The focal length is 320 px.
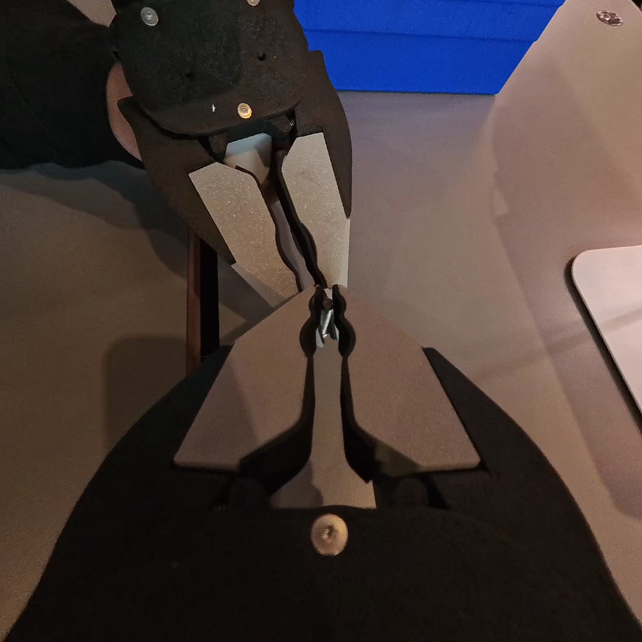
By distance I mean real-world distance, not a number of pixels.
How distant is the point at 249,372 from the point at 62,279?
20.3cm

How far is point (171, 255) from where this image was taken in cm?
22.7

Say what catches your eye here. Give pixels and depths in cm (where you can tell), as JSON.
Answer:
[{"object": "small silver bolt", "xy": [325, 326]}, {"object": "blue bin", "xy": [420, 22], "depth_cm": 25.6}]

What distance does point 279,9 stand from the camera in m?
0.13

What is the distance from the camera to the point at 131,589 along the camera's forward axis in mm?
45

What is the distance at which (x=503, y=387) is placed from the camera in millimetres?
207

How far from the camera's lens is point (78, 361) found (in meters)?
0.20

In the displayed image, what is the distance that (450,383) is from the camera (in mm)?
82

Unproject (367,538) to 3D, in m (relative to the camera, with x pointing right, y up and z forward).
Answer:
(0.007, -0.034, 0.049)

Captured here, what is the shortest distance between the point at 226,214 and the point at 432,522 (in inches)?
5.20

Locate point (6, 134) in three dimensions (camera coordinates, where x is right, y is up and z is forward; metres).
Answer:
(-0.208, 0.124, 0.213)

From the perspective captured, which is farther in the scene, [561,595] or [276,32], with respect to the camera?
[276,32]

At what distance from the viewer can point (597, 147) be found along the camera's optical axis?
307 millimetres

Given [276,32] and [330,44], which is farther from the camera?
[330,44]

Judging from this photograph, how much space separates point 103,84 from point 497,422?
256 mm

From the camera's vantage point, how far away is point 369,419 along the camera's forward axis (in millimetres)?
73

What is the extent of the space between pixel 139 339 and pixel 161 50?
151 millimetres
